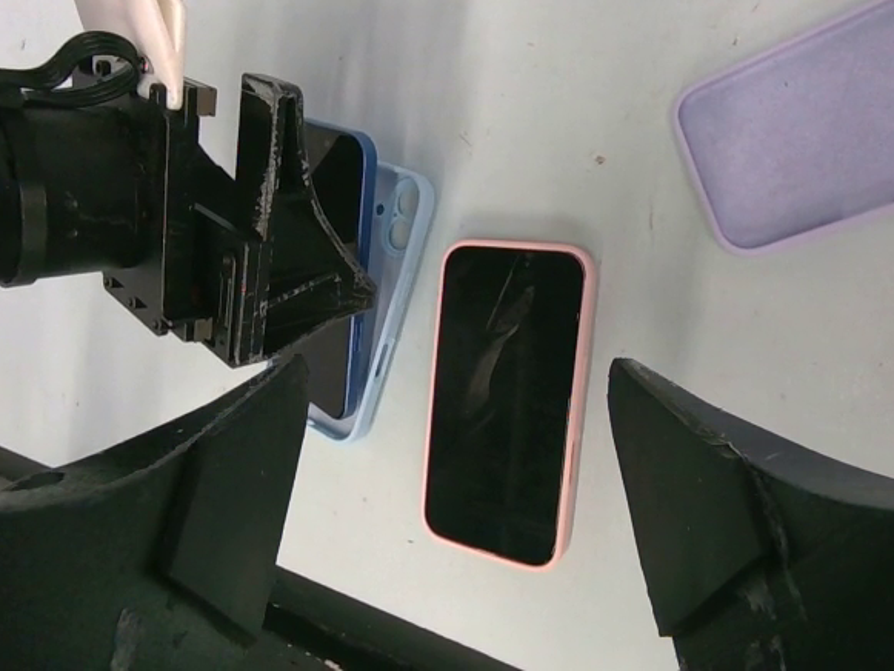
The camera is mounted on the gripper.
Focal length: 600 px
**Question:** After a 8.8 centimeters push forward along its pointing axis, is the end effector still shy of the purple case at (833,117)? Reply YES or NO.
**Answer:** YES

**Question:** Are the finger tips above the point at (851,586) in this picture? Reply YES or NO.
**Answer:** YES

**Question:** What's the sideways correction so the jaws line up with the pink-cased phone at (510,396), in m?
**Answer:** 0.024 meters to the right

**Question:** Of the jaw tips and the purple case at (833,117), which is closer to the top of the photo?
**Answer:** the purple case at (833,117)

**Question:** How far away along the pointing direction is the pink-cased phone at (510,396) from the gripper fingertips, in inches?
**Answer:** 2.5 inches

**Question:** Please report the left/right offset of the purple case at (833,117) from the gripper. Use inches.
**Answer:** 5.7 inches to the right

